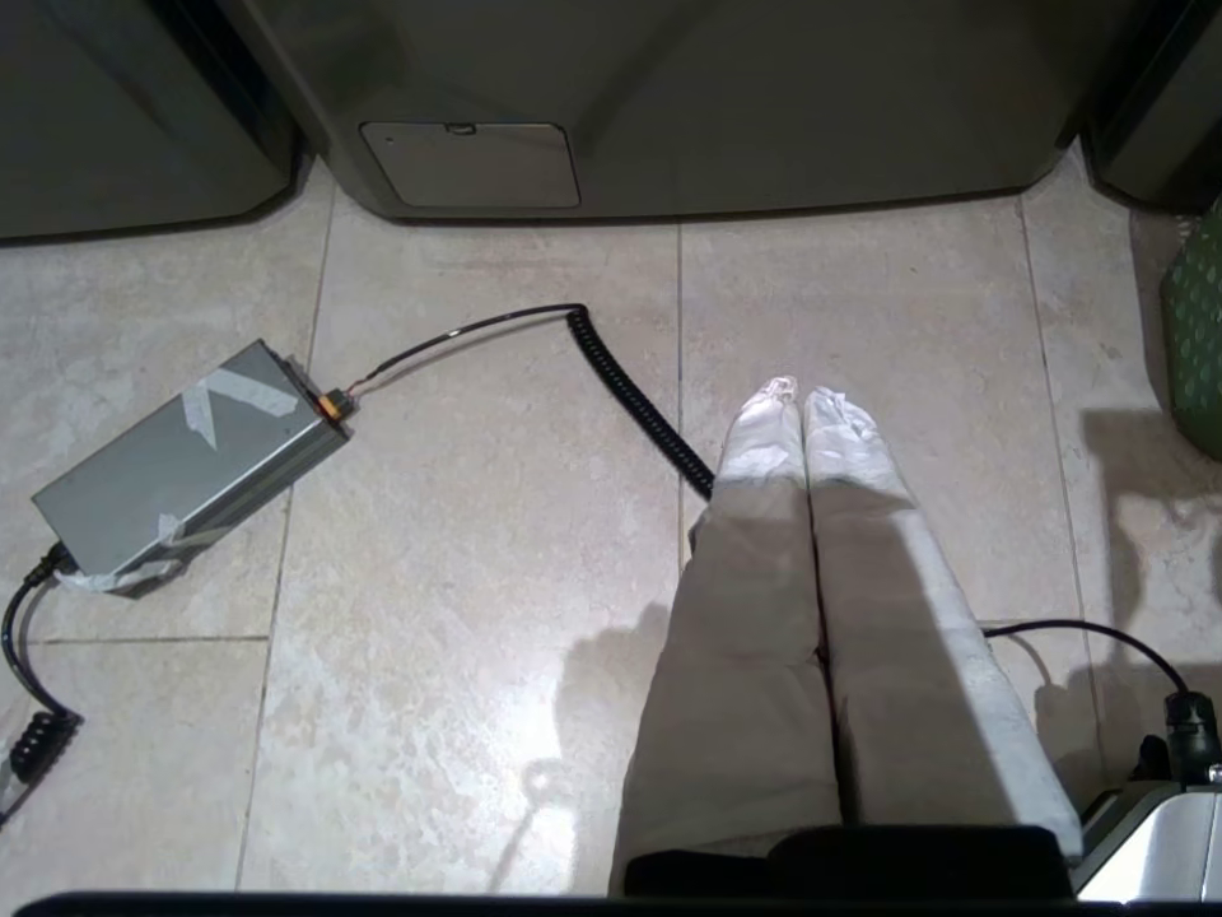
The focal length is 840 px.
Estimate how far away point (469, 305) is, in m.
0.76
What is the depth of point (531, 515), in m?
0.71
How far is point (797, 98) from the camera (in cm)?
63.8
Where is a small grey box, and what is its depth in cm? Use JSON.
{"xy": [148, 501], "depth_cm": 65.3}
